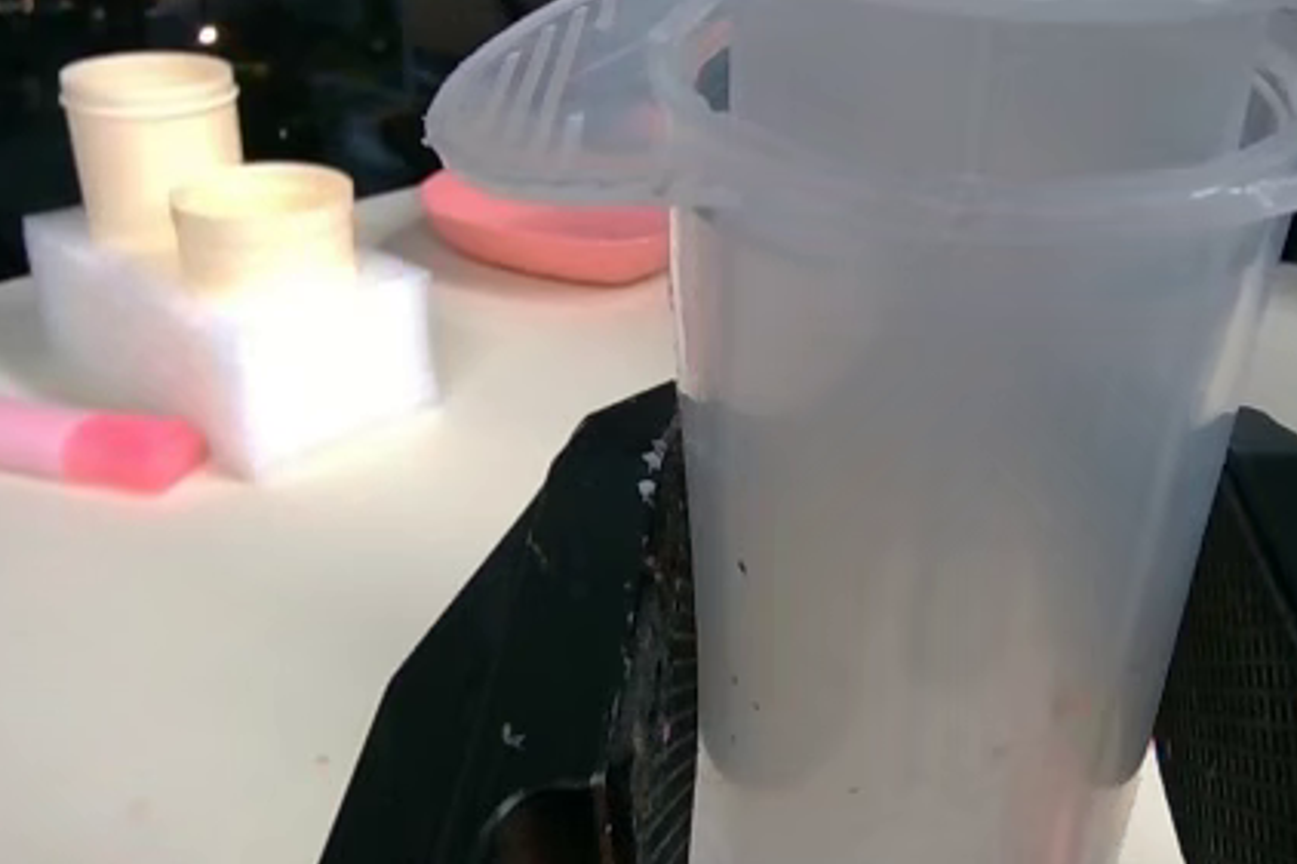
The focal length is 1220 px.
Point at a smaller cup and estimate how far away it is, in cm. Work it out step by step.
Position in the image: (259, 222)
Endpoints: (178, 237), (351, 214)
Size in pixels = √((351 − 178)² + (237 − 214)²) = 175 px
Actual size ≈ 5.6 cm
Distance from the camera = focal length × actual size / size in pixels = 1220 × 5.6 / 175 = 39.0 cm
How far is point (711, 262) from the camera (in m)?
0.07
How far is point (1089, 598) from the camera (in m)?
0.07
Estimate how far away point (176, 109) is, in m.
0.43
